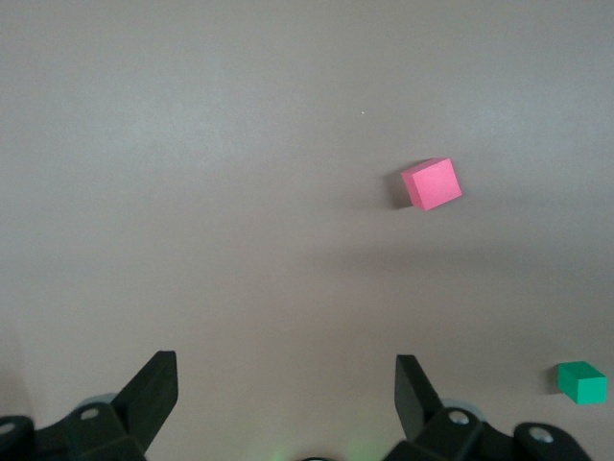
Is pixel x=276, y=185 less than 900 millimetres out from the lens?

yes

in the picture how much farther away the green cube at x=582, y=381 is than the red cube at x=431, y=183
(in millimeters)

85 millimetres

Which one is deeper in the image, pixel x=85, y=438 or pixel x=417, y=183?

pixel x=417, y=183

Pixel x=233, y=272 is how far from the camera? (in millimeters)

629 millimetres

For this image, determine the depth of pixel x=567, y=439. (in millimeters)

95 millimetres

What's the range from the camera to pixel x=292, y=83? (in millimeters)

568 millimetres

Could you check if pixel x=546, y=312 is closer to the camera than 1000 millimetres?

yes

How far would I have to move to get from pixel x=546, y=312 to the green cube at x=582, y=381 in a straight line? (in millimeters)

125 millimetres

